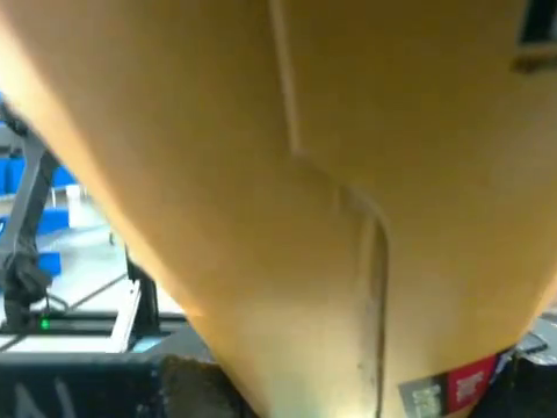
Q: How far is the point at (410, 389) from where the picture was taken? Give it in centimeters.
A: 6.2
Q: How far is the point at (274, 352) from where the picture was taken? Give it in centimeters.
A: 6.0
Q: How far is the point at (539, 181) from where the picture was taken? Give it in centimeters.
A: 4.6
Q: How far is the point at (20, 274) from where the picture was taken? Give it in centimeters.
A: 71.1
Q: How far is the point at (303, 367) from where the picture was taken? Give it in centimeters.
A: 6.1
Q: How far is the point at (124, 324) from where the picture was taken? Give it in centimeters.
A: 64.5
